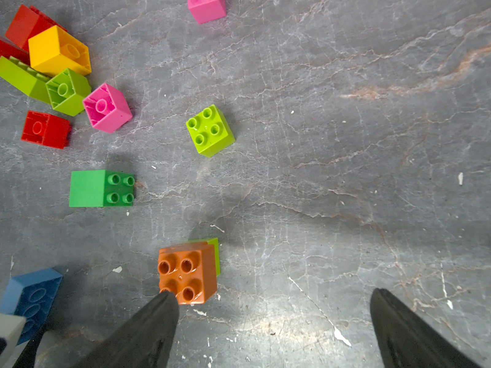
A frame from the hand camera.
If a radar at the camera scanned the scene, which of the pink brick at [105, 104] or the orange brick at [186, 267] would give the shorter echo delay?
the orange brick

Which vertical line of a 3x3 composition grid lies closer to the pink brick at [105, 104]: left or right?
left

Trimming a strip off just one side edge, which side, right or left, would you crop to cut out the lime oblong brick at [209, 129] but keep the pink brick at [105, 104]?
right

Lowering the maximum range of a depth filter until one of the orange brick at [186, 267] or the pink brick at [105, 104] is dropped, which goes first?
the pink brick

